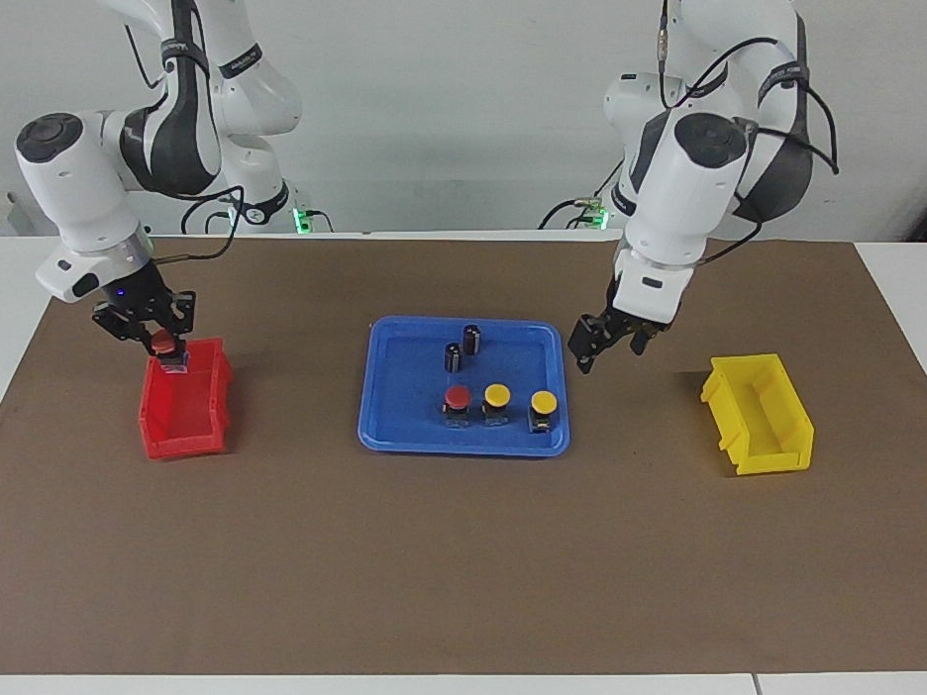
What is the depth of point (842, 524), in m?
0.907
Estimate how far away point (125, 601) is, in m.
0.826
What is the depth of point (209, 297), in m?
1.137
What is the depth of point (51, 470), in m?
0.934
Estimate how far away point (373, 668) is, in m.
0.780
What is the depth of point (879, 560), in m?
0.877
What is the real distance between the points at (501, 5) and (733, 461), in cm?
118.9
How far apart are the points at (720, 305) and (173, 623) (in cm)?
104.2
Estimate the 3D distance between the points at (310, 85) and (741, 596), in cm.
152.5
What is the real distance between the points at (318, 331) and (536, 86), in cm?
100.3
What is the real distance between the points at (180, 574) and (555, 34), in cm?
146.5
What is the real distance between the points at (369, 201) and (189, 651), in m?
1.459
